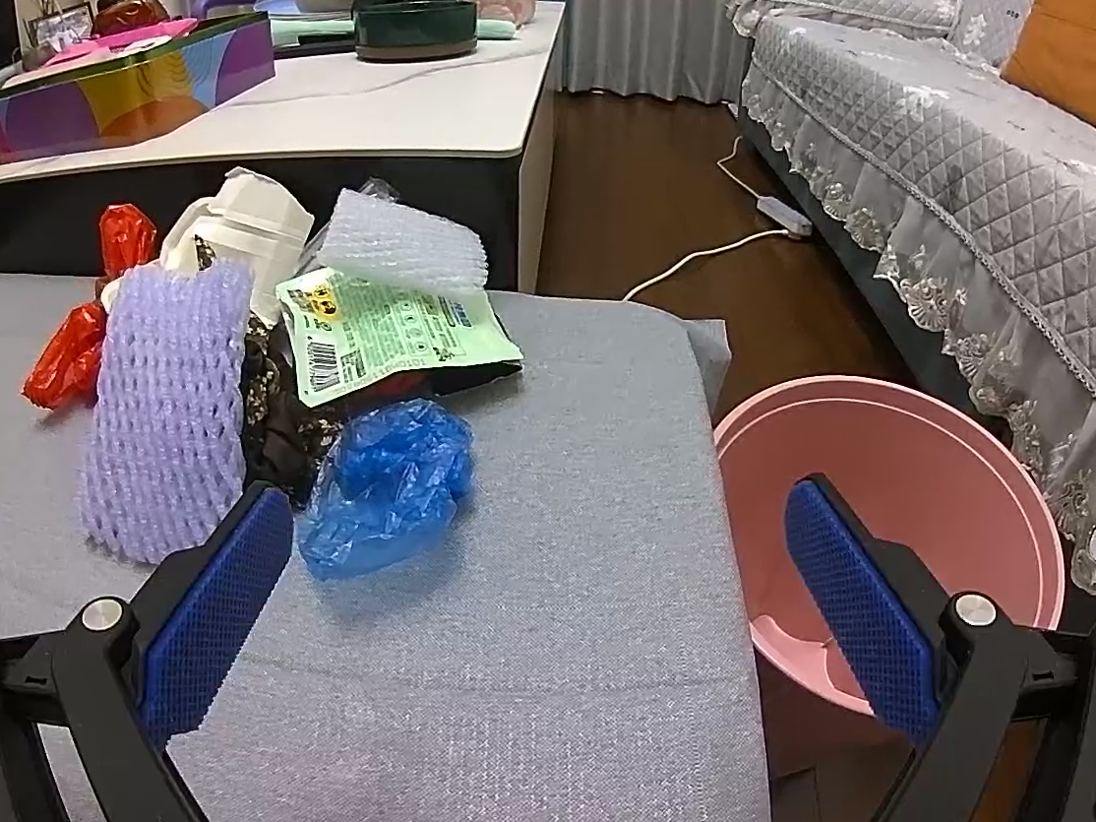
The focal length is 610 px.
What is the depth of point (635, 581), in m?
0.229
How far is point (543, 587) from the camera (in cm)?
22.7
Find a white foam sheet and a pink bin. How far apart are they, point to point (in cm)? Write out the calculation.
White foam sheet: at (405, 250), depth ≈ 30.8 cm
Pink bin: at (892, 511), depth ≈ 39.8 cm
Gap in the image plane ≈ 39.3 cm
Depth gap = 39.8 - 30.8 = 9.0 cm
Distance = sqrt(gap in the image plane^2 + depth gap^2) = sqrt(39.3^2 + 9.0^2) = 40.3 cm
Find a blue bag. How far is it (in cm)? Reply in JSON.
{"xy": [390, 480], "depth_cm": 24.6}
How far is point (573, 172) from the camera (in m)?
1.453
